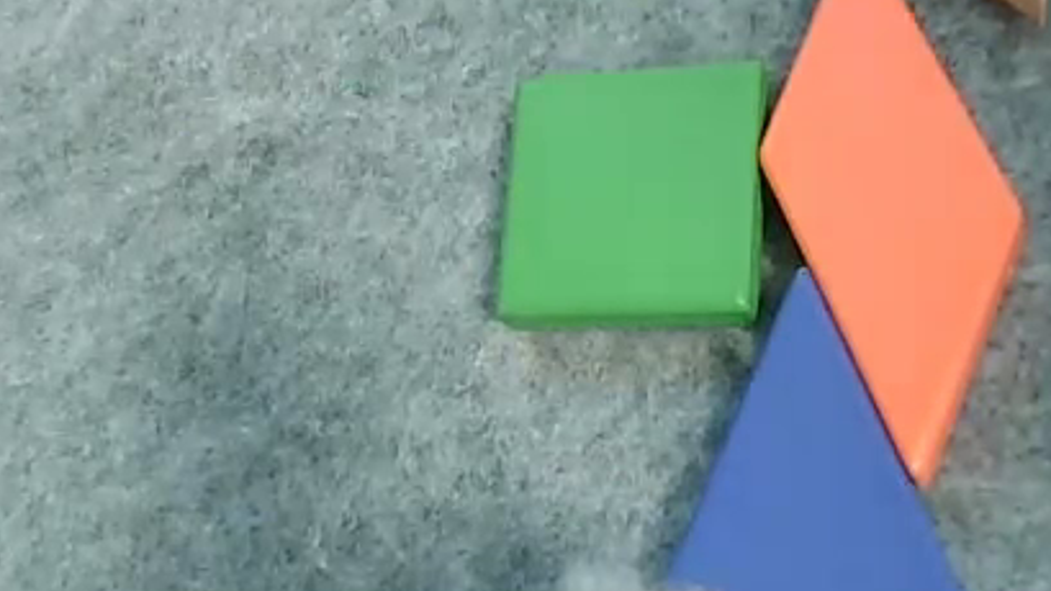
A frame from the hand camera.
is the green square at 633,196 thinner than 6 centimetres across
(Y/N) Y
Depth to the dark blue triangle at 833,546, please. 13.8 centimetres
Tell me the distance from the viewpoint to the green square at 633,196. 15.6 centimetres
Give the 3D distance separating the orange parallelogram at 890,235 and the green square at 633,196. 3.5 centimetres
